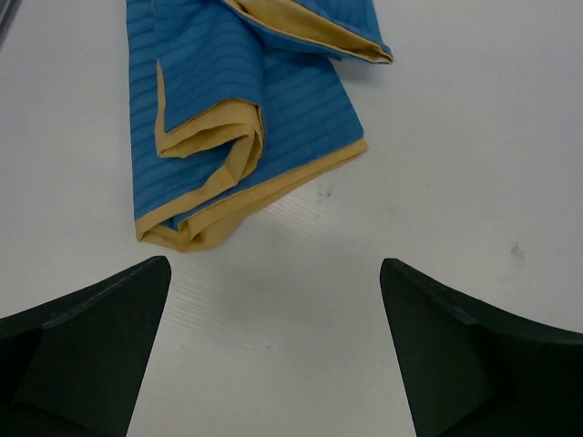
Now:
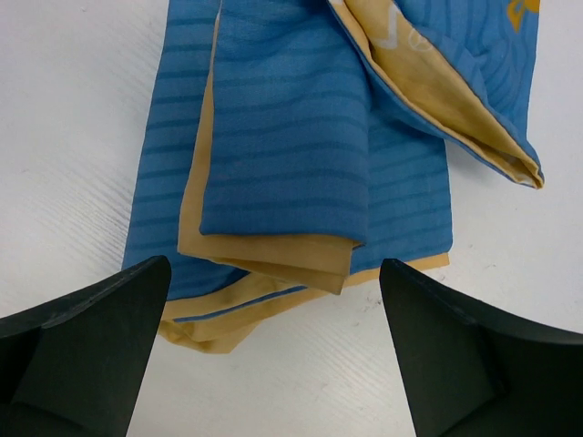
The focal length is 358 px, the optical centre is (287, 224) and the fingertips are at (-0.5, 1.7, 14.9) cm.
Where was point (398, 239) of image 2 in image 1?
[321, 138]
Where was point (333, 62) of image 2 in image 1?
[220, 18]
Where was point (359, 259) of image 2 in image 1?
[297, 156]
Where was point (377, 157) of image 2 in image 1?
[284, 82]
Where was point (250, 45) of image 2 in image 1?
[176, 33]
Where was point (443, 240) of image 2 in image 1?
[354, 129]
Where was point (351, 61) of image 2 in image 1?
[230, 16]
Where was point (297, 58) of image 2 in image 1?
[201, 26]
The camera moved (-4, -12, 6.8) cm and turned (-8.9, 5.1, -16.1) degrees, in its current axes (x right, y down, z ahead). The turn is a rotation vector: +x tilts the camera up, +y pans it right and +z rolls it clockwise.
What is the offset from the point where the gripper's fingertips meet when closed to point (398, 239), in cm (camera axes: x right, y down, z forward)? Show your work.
Match in image 1: (321, 138)
Lens distortion: small
Corrected for the turn = (321, 138) rotated by (8.9, -5.1, 16.1) degrees = (322, 87)
Parallax in y = 87 - 239 = -152 px
Pixels from centre = 87 - 224 = -137 px
Depth = (focal length · move down - pixels from centre · move ahead) / parallax = (358 · (-12) - (-137) · 6.8) / (-152) = (-4296 - (-931.6)) / (-152) = -3364.4 / (-152) = 22.1 cm
Right of the camera = (x - centre x) · depth / focal length = (398 - 287) · 22.1 / 358 = 6.9 cm
Down from the camera = (y - centre y) · depth / focal length = (239 - 224) · 22.1 / 358 = 0.9 cm
From the fingertips = (right, down, depth) - fingertips = (6.9, 0.9, 22.1) - (-0.5, 1.7, 14.9) = (7.4, -0.8, 7.2) cm
Between the fingers? no
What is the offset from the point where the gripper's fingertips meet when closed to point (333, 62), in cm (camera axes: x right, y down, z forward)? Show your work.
Match in image 1: (220, 18)
Lens distortion: small
Corrected for the turn = (220, 18) rotated by (8.9, -5.1, 16.1) degrees = (254, -85)
Parallax in y = -85 - 62 = -147 px
Pixels from centre = -85 - 224 = -309 px
Depth = (focal length · move down - pixels from centre · move ahead) / parallax = (358 · (-12) - (-309) · 6.8) / (-147) = (-4296 - (-2101.2)) / (-147) = -2194.8 / (-147) = 14.9 cm
Right of the camera = (x - centre x) · depth / focal length = (333 - 287) · 14.9 / 358 = 1.9 cm
Down from the camera = (y - centre y) · depth / focal length = (62 - 224) · 14.9 / 358 = -6.7 cm
From the fingertips = (right, down, depth) - fingertips = (1.9, -6.7, 14.9) - (-0.5, 1.7, 14.9) = (2.4, -8.4, 0.0) cm
Between the fingers? no
